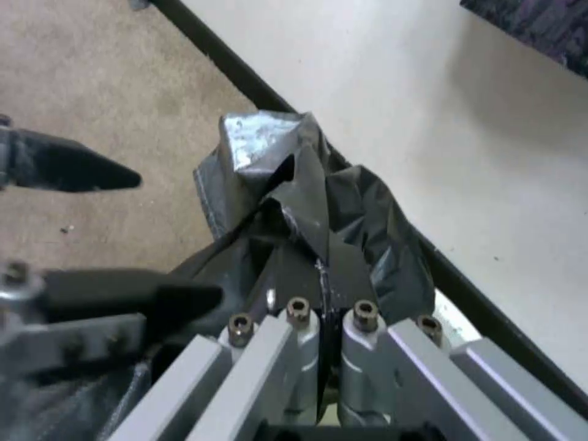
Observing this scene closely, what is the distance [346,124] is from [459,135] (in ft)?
0.62

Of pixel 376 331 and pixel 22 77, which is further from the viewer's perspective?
pixel 22 77

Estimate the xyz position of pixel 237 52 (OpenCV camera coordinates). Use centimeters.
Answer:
(-12.4, -27.4, 64.4)

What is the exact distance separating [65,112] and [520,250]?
0.79 metres

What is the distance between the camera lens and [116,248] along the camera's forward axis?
46.4 centimetres

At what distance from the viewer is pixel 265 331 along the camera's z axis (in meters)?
0.08

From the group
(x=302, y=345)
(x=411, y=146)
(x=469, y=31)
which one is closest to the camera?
(x=302, y=345)

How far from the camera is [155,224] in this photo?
1.620 ft

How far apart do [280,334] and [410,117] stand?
1.477 feet

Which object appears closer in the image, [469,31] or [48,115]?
[469,31]

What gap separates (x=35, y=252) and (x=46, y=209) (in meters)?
0.06

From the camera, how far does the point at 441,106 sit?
42.8cm

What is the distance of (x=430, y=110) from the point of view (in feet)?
1.44

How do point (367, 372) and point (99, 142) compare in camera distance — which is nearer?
point (367, 372)

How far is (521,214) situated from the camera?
41.4 centimetres

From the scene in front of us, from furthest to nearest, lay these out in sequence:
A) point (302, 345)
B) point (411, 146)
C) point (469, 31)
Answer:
point (411, 146), point (469, 31), point (302, 345)

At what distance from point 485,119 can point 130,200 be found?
21.69 inches

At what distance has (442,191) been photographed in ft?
1.57

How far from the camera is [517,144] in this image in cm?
38.4

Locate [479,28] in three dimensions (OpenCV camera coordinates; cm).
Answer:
(22.7, -17.6, 35.9)

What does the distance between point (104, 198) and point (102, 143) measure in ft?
0.31

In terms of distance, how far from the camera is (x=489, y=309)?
50.0cm

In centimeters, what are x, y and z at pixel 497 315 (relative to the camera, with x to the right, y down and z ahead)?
(34.3, 12.1, 49.6)
